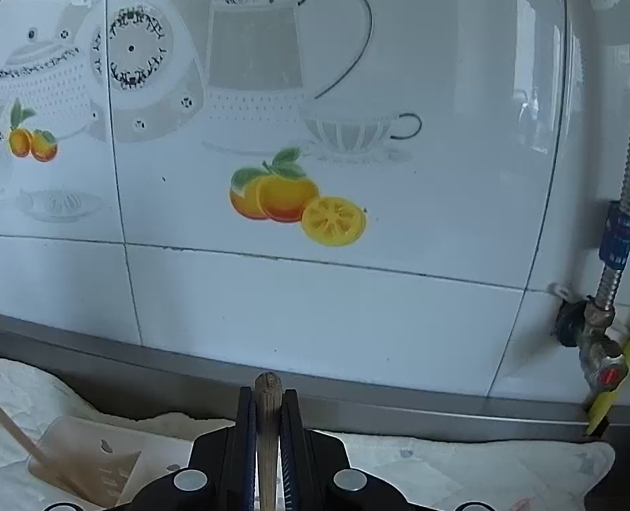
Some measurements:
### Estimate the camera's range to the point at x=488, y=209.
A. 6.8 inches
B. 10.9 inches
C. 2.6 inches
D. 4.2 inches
B. 10.9 inches

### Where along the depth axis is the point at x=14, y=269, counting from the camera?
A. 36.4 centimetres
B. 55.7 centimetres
A. 36.4 centimetres

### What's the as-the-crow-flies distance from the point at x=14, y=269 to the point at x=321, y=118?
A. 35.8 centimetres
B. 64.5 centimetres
A. 35.8 centimetres

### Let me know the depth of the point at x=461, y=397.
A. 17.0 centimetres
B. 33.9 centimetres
B. 33.9 centimetres

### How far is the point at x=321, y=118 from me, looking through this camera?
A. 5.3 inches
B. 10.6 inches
B. 10.6 inches

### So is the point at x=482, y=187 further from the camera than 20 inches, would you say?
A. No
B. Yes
A. No

